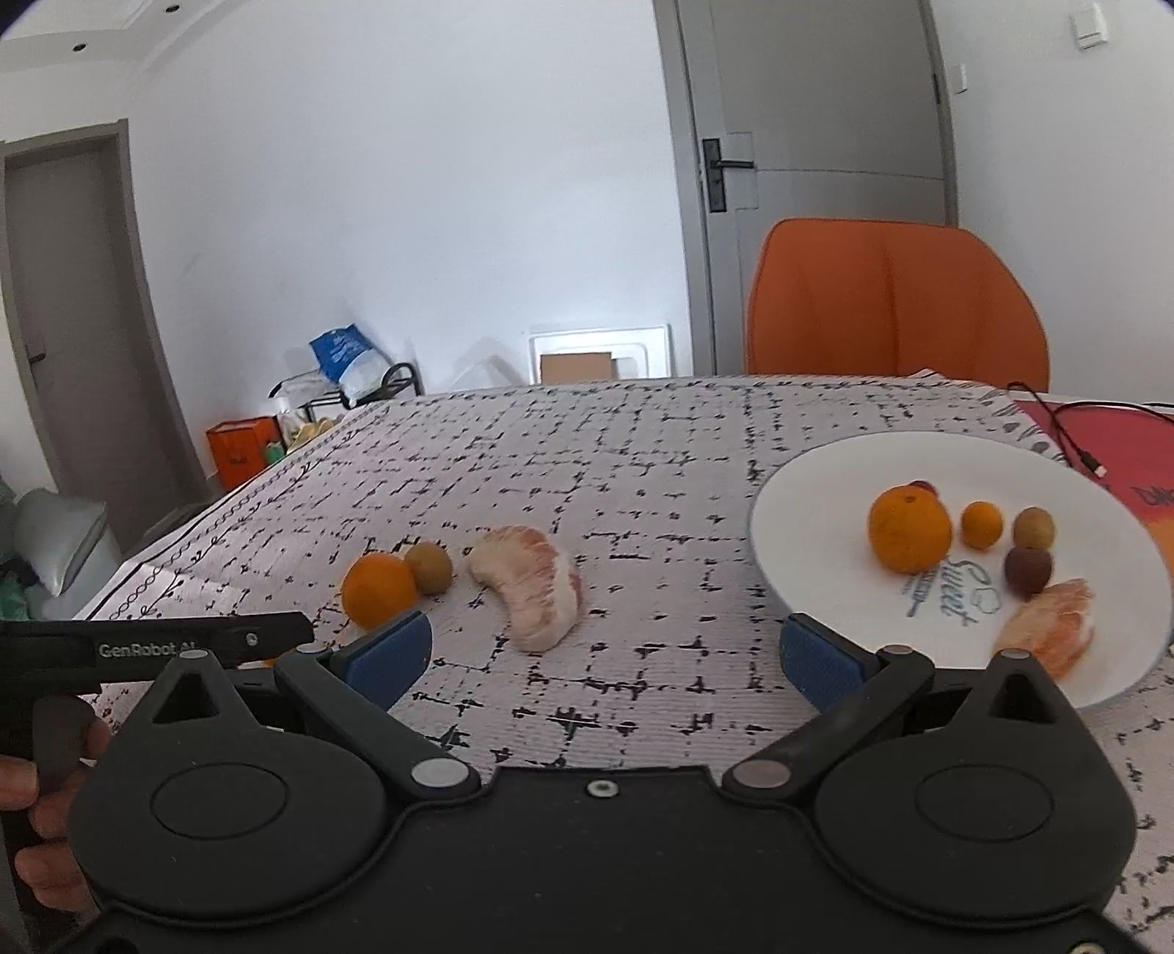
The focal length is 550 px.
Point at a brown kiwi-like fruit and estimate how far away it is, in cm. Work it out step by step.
Location: (430, 567)
Opposite edges: (418, 543), (444, 592)
Size in pixels = sqrt((444 - 418)**2 + (592 - 543)**2) = 55 px
True size ~ 2.8 cm
Depth = focal length * true size / size in pixels = 550 * 2.8 / 55 = 28.0 cm
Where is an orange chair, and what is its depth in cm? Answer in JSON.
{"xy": [894, 301], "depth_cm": 68.7}
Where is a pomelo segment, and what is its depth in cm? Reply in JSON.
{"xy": [531, 587], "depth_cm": 24.4}
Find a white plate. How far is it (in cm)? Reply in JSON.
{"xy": [807, 483], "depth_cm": 26.2}
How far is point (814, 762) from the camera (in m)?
0.06
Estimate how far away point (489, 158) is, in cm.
152.8
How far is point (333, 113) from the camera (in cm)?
151.2
